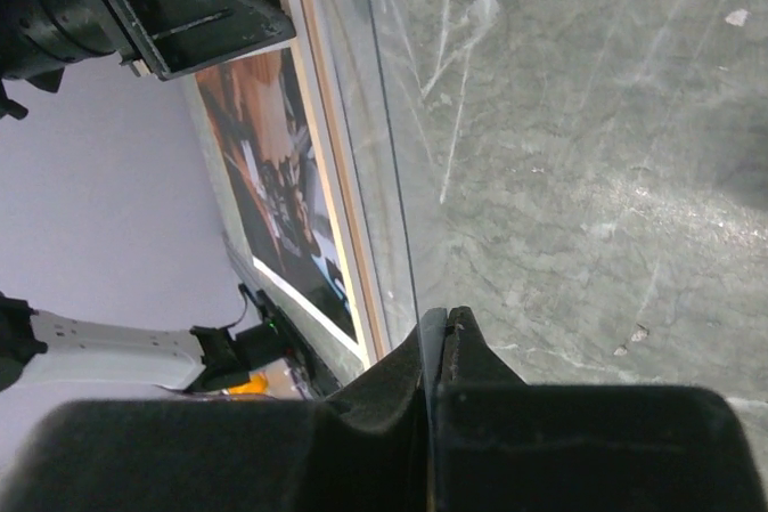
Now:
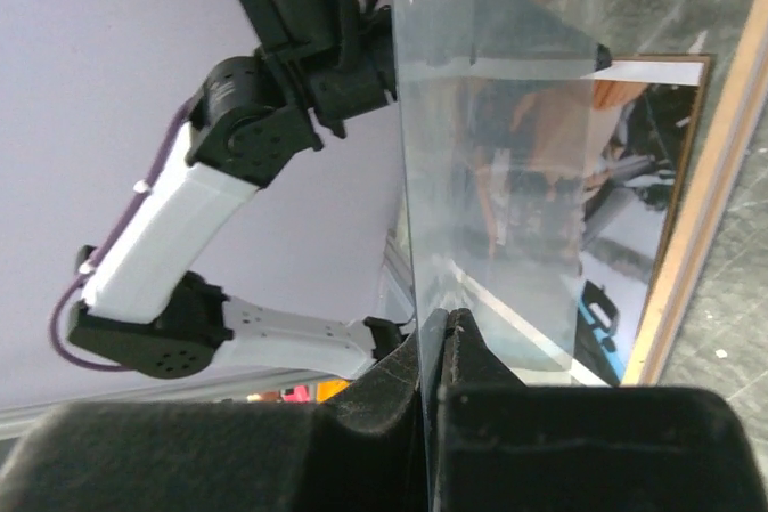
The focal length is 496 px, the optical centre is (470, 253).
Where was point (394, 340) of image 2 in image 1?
[224, 347]
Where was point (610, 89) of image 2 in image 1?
[266, 62]
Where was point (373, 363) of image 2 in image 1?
[203, 374]
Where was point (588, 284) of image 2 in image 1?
[327, 261]
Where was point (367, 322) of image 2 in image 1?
[193, 330]
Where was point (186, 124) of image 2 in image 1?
out of view
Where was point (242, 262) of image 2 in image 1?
[76, 311]
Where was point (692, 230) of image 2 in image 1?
[342, 190]
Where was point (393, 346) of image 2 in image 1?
[222, 352]
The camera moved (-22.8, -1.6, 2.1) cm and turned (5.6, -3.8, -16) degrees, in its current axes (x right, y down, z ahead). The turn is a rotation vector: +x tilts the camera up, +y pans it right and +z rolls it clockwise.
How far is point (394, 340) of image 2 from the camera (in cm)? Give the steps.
Match in image 1: (224, 347)
Lens distortion: small
Corrected for the turn = (224, 347) rotated by (-5.6, 3.8, 16) degrees = (237, 327)
Shift in x = 237 - 394 = -157 px
Pixels from centre = 237 - 470 = -233 px
Depth = (focal length × move right - pixels from centre × move ahead) / shift = (496 × (-22.8) - (-233) × 2.1) / (-157) = (-11308.8 - (-489.3)) / (-157) = -10819.5 / (-157) = 68.9 cm
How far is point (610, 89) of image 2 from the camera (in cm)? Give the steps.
Match in image 1: (266, 62)
Lens distortion: small
Corrected for the turn = (266, 62) rotated by (-5.6, 3.8, 16) degrees = (360, 78)
Shift in x = 360 - 610 = -250 px
Pixels from centre = 360 - 470 = -110 px
Depth = (focal length × move right - pixels from centre × move ahead) / shift = (496 × (-22.8) - (-110) × 2.1) / (-250) = (-11308.8 - (-231)) / (-250) = -11077.8 / (-250) = 44.3 cm
